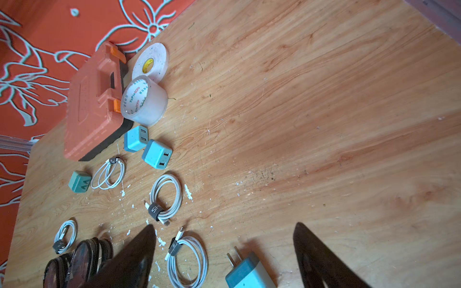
Looking at the teal plug seen at (79,183), how wide is it (centimetres)? A rough figure will do. Just the number.

5

